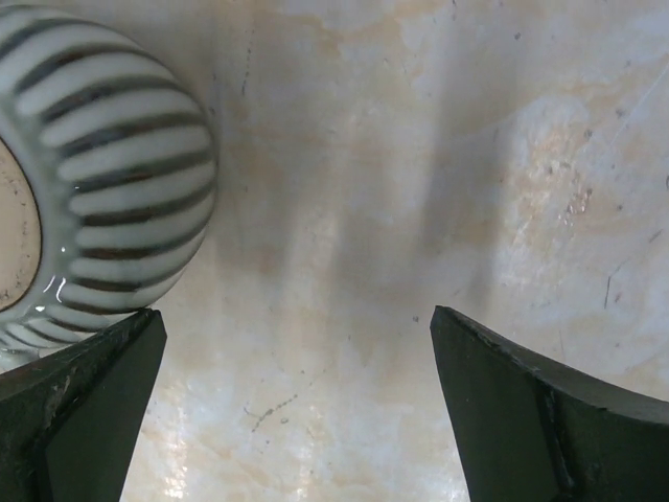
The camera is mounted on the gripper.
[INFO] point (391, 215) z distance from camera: 16 centimeters
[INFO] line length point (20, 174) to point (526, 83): 15 centimeters
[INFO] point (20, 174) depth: 11 centimeters
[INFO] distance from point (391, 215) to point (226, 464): 15 centimeters
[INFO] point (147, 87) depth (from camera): 12 centimeters
